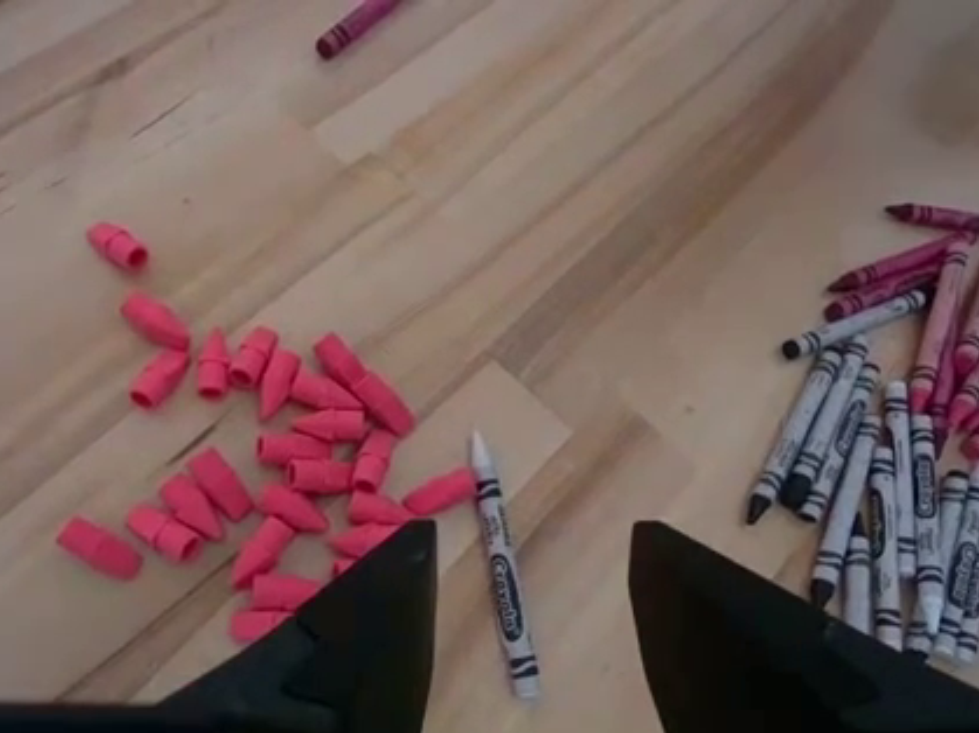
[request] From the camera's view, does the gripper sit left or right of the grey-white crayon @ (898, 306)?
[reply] left
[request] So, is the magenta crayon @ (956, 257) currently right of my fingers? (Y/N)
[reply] Y
